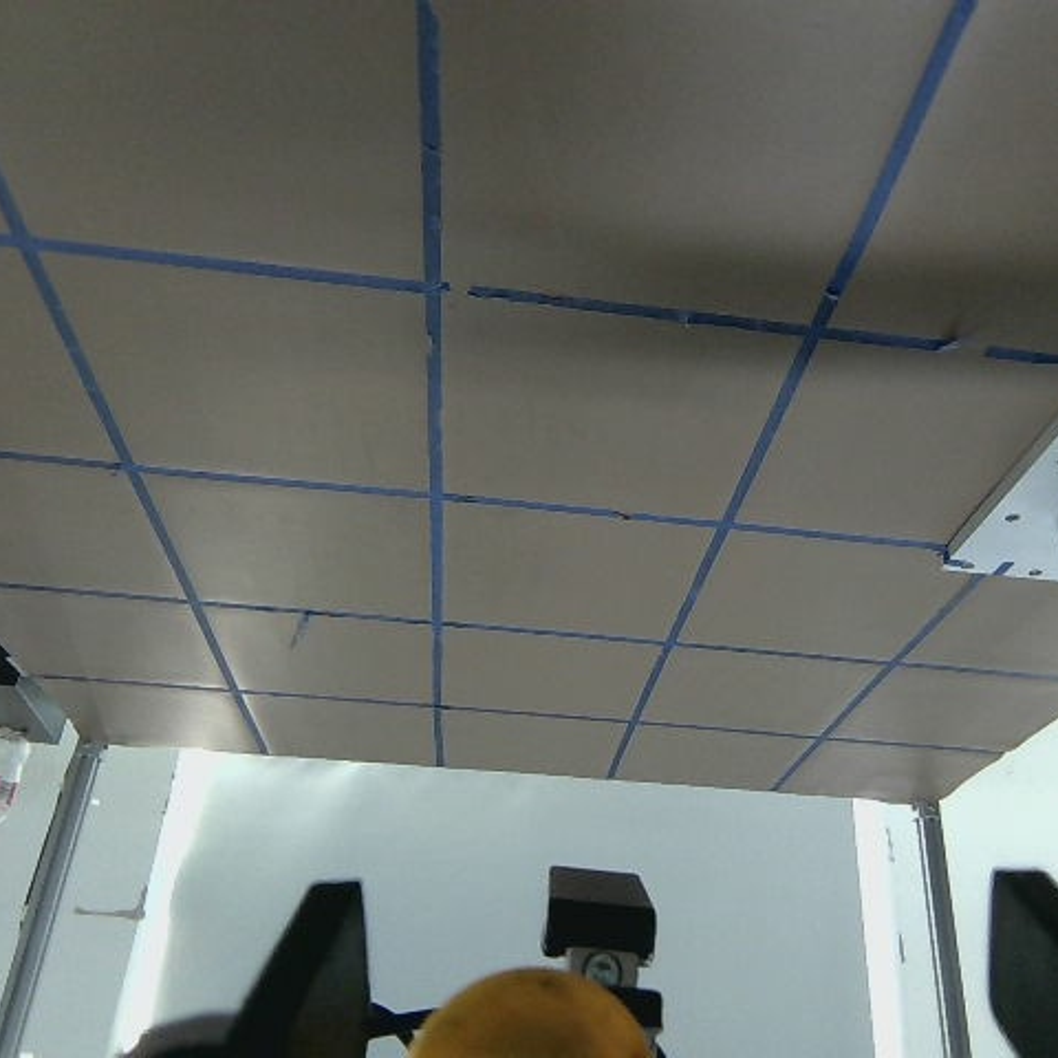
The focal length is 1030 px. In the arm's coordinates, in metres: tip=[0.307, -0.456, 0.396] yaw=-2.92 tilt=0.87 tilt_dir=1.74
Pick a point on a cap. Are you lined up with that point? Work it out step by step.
Cap: pixel (536, 1015)
Going straight down, the gripper lands: above the picture
Gap right in the picture: about -0.027 m
Gap up in the picture: about -0.088 m
Picture right, in the arm's axes = (cos(yaw), sin(yaw)) = (cos(-2.92), sin(-2.92)) = (-0.976, -0.220)
Picture up, in the arm's axes = (-sin(yaw), cos(yaw)) = (0.220, -0.976)
Move = gap right * picture right + gap up * picture up = -0.027 * (-0.976, -0.220) + (-0.088) * (0.220, -0.976) = (0.007, 0.092) m
New position = tip + move = (0.307, -0.456) + (0.007, 0.092) = (0.314, -0.364) m
Length of the move = sqrt(0.007^2 + 0.092^2) = 0.092 m
Lined up (within 0.02 m)? 0.092 >= 0.02, so no
